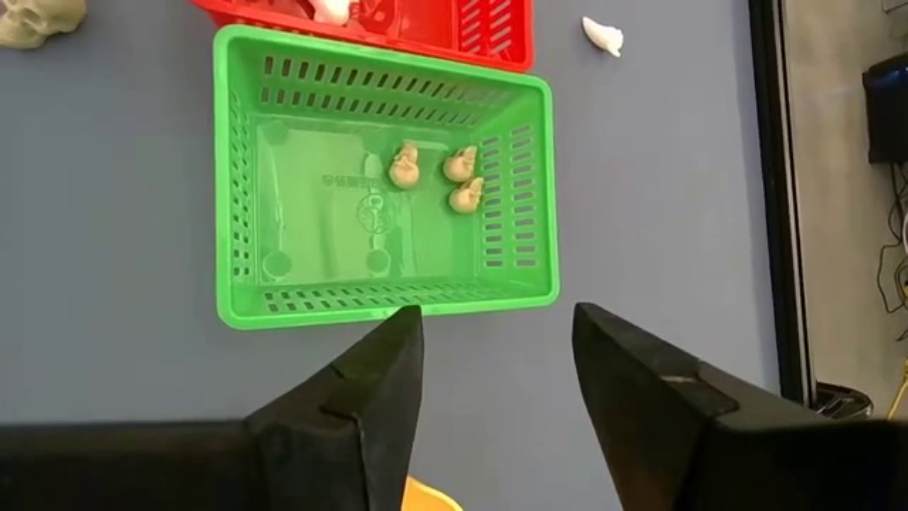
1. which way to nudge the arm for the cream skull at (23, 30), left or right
Left, that's it.
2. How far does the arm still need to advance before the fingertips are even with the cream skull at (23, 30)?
Around 104 mm forward.
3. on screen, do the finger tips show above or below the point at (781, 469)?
The finger tips appear above the point at (781, 469) in the photo.
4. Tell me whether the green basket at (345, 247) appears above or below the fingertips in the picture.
In the picture, the green basket at (345, 247) is above the fingertips.
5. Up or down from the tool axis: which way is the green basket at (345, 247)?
It's down.
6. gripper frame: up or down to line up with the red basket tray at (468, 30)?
The gripper should go up.
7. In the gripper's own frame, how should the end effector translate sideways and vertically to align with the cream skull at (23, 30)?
Go 178 mm left and 76 mm up.
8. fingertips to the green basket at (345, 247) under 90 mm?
No.
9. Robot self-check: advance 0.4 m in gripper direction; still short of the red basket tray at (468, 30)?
No.
